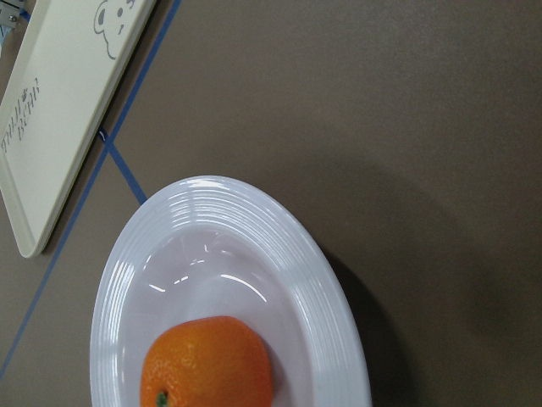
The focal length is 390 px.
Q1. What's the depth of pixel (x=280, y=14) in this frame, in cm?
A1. About 25.3 cm from the camera.

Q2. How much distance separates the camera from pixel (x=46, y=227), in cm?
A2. Its depth is about 42.4 cm.

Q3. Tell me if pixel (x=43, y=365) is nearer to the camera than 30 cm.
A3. Nope

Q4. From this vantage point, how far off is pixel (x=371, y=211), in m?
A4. Somewhere near 0.199 m.

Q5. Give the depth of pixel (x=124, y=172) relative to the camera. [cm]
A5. The camera is 35.3 cm from pixel (x=124, y=172).

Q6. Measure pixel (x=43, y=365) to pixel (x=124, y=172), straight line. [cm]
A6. It comes to 24.1 cm.

